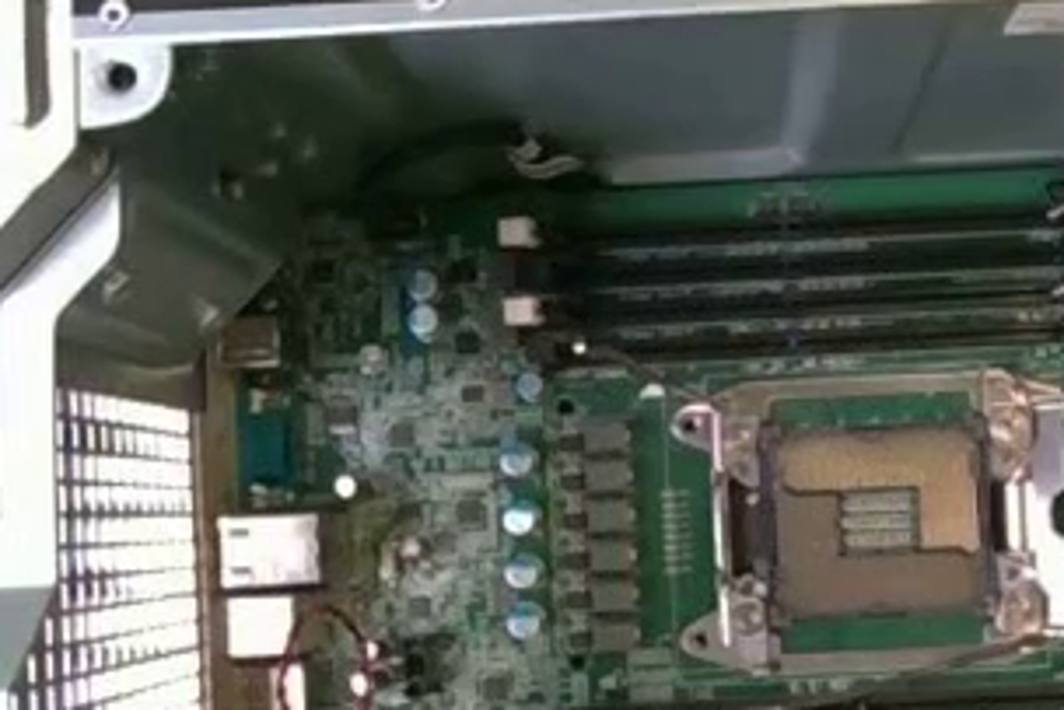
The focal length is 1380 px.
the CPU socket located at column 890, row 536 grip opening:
8.6 centimeters
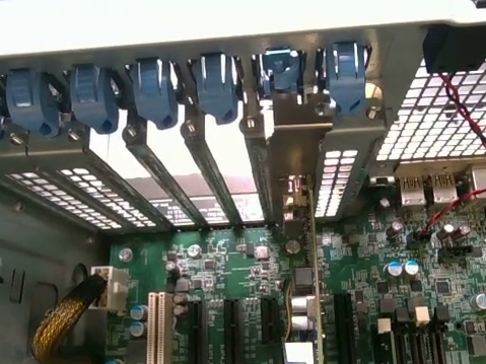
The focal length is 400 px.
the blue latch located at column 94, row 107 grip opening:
1.3 centimeters
